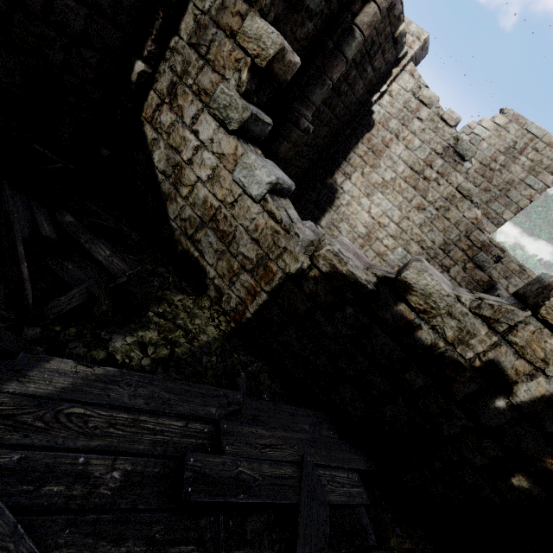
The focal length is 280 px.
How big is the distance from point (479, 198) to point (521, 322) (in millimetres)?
14327

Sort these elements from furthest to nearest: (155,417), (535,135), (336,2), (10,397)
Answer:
(535,135)
(336,2)
(155,417)
(10,397)

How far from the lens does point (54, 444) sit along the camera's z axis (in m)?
2.17

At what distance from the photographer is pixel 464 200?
422 inches

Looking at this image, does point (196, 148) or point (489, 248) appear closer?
point (196, 148)

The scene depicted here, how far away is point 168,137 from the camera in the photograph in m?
4.87

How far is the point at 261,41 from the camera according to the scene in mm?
3881

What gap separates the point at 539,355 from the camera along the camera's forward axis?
311 centimetres

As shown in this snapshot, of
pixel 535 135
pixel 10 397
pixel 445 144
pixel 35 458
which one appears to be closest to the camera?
pixel 35 458

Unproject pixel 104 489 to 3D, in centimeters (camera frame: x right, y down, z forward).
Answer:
(-133, 165, 214)

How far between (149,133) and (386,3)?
22.9ft

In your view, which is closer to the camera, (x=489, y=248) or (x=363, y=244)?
(x=363, y=244)

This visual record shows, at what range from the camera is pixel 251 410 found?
3.51 m

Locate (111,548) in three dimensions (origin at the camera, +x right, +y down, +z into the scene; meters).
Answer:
(-1.16, 1.90, 1.94)

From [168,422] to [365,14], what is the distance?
9788mm

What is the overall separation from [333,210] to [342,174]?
1.59m

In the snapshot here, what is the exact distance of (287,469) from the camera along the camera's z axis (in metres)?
3.11

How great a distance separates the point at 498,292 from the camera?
9648 millimetres

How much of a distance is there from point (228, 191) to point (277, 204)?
0.86m

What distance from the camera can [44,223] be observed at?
3.74 meters

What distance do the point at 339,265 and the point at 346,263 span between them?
102 mm

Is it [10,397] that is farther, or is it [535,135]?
[535,135]

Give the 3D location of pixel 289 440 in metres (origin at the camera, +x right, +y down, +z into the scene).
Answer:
(0.16, 2.06, 3.47)
